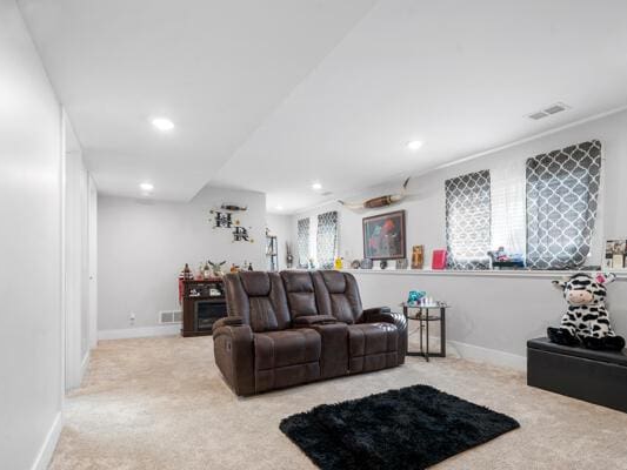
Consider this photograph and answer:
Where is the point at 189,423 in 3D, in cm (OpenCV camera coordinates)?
(-85, 131, 257)

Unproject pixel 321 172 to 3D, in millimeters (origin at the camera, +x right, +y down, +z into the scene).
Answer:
(124, -921, 5393)

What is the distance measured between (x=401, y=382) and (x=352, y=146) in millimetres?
2561

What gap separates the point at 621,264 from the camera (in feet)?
10.2

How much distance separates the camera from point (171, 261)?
622 cm

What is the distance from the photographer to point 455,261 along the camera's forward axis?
186 inches

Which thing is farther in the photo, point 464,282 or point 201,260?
point 201,260

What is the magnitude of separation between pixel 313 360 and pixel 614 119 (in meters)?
3.46

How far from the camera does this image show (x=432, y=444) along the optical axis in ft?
7.17

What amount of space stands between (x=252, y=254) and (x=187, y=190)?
1.84 metres

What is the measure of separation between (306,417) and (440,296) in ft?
9.03

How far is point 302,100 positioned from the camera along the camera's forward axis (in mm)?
3061

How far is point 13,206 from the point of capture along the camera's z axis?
5.23 feet

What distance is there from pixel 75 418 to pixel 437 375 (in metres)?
3.07

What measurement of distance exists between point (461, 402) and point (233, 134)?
2.87m

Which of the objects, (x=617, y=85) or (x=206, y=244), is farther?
(x=206, y=244)

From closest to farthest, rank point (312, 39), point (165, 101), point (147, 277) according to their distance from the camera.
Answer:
1. point (312, 39)
2. point (165, 101)
3. point (147, 277)

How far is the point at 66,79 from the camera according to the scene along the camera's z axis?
2.27 metres

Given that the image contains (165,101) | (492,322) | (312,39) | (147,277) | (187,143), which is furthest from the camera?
(147,277)

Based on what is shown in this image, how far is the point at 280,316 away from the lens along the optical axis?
387cm

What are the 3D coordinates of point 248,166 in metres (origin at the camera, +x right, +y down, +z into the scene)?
(-0.90, -0.96, 5.15)

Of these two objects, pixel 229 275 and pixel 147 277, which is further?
pixel 147 277

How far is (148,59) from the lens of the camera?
2048 millimetres
